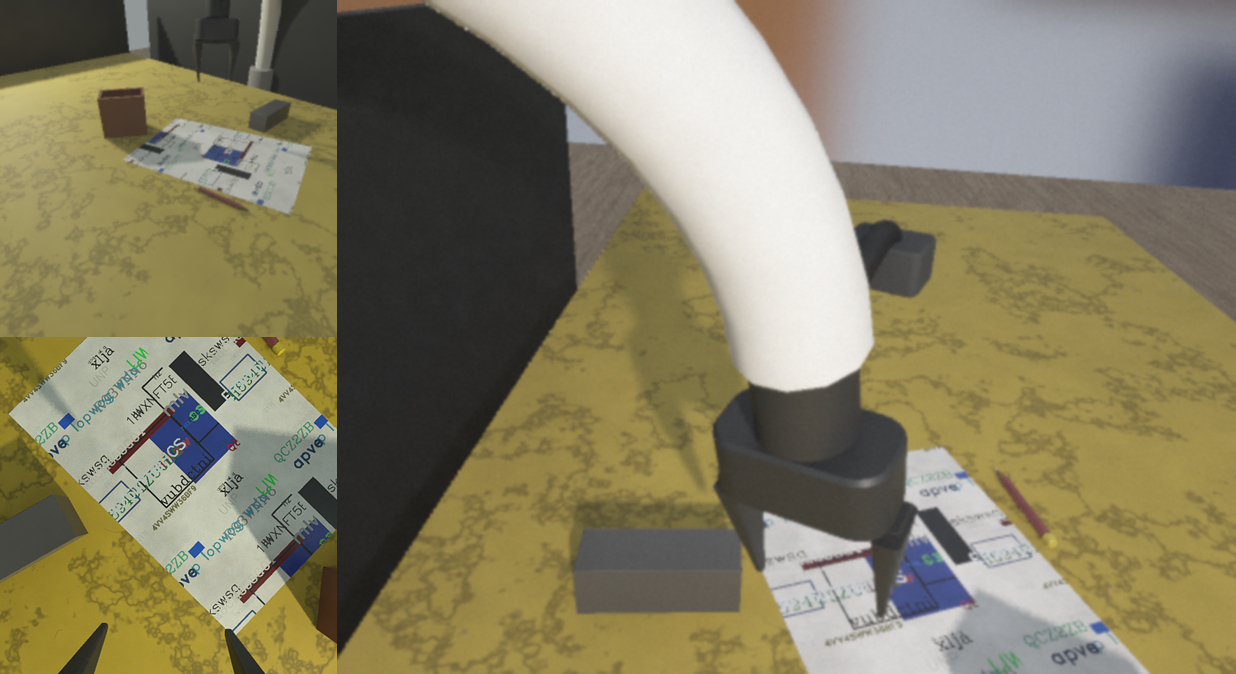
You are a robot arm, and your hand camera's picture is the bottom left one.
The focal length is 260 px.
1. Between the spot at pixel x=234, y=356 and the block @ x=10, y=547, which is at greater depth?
the spot at pixel x=234, y=356
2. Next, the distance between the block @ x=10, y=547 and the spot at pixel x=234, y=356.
26.3 centimeters
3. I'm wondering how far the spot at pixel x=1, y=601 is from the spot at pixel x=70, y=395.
20.2 centimeters
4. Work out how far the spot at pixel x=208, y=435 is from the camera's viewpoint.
25.0 centimeters
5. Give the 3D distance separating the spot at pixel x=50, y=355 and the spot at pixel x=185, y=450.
15.7 centimeters
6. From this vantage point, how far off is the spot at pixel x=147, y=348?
24.9 centimeters
